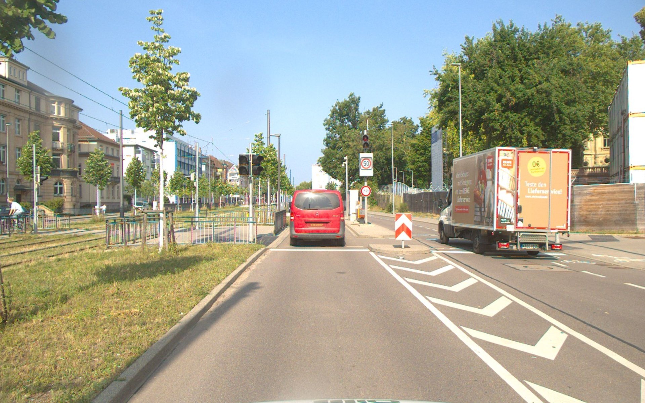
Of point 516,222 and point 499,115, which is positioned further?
point 499,115

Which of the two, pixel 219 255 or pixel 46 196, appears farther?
pixel 46 196

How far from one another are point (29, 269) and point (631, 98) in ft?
100

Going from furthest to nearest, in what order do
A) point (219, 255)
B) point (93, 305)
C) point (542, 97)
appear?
point (542, 97)
point (219, 255)
point (93, 305)

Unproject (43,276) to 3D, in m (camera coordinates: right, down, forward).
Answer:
(-6.05, 1.59, 11.55)

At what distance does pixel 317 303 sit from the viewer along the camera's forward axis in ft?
26.5

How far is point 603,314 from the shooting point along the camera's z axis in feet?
24.6

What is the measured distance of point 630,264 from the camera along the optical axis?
14150 millimetres

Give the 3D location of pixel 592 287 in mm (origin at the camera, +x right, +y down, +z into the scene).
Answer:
(4887, 1573, 10006)

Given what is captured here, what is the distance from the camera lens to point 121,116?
51.1 metres

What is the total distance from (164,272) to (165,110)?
227 inches

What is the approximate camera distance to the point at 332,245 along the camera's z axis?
18.5 metres

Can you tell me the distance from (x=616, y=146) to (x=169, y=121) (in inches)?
1374

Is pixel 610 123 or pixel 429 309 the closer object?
pixel 429 309

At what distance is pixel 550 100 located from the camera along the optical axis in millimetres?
42092

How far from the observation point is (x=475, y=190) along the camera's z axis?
16.8 m

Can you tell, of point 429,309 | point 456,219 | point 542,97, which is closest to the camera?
point 429,309

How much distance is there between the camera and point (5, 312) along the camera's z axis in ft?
20.3

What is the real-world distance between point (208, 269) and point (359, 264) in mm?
3956

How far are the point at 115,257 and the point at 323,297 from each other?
918cm

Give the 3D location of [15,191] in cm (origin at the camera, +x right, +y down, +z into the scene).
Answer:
(-3962, -81, 6888)

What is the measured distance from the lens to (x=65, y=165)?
79.2 m

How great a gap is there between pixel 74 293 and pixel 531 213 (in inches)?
446
